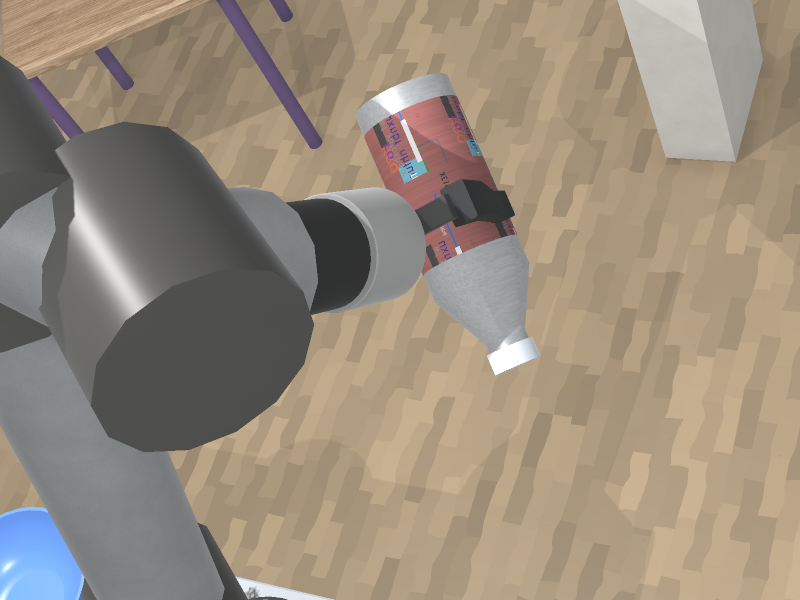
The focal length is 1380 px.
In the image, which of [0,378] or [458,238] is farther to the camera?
[458,238]

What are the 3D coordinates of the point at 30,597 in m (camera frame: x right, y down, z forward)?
(-0.324, 0.261, 1.212)

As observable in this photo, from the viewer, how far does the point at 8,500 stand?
250.3 centimetres

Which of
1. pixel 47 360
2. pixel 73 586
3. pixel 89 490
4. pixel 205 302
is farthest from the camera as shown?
pixel 73 586

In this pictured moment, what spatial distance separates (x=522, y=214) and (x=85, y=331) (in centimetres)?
192.1

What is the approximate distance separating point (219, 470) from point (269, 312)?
1.830 metres

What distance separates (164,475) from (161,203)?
271 mm

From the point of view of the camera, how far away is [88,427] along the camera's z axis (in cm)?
73.7

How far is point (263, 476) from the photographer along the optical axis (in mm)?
2341

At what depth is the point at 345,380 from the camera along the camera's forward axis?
7.837 ft

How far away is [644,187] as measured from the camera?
2.389 metres

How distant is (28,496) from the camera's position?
2492 millimetres

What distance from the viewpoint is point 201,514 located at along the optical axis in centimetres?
234.3

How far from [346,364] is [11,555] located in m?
1.206

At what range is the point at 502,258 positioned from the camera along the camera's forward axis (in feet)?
2.694

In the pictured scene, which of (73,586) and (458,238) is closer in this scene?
(458,238)

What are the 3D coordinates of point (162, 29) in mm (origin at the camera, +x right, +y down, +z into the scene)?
(-527, -600, 3063)

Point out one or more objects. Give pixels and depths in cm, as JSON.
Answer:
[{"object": "bottle", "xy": [463, 258], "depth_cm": 81.9}]
